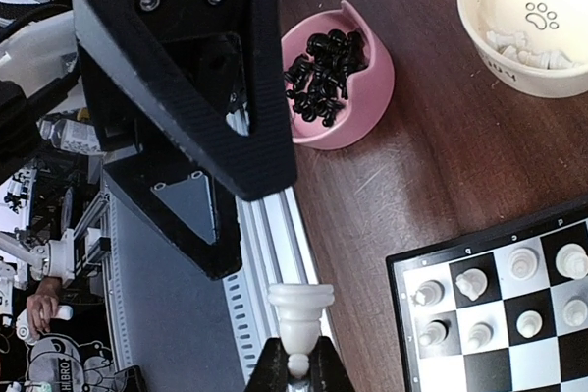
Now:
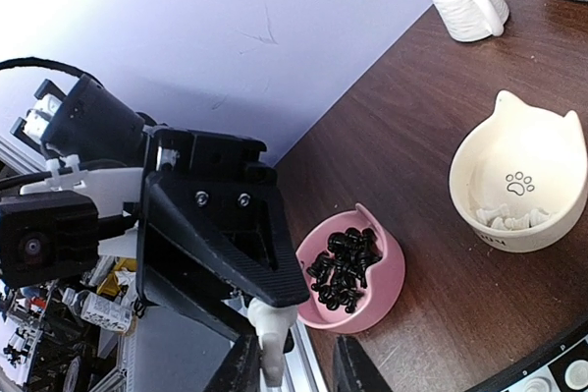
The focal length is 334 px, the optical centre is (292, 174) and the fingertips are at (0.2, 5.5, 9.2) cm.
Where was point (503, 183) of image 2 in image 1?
[521, 10]
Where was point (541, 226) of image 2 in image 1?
[561, 72]
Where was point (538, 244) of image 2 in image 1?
[553, 91]
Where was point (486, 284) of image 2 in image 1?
[486, 120]
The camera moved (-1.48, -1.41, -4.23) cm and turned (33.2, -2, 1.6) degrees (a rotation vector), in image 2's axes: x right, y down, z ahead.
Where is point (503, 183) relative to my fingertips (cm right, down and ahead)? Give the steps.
Same point in image 1: (521, 10)
Lens distortion: too large to triangulate
Depth by eye ≈ 26.2 cm
Right of the camera ≈ 19.1 cm
Down from the camera ≈ 0.8 cm
From the fingertips = (right, down, depth) - fingertips = (19.1, 0.8, 26.2) - (0.2, 5.5, 9.2) = (18.9, -4.7, 17.0) cm
If I closed now, would that point be between the fingertips? no
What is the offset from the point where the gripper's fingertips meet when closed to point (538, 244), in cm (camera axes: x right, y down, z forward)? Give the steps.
Same point in image 1: (553, 91)
Lens distortion: too large to triangulate
Depth by eye ≈ 20.7 cm
Right of the camera ≈ 19.1 cm
Down from the camera ≈ 5.4 cm
From the fingertips = (right, down, depth) - fingertips = (19.1, 5.4, 20.7) - (0.2, 5.5, 9.2) = (18.9, -0.1, 11.5) cm
If I closed now, would that point be between the fingertips? no
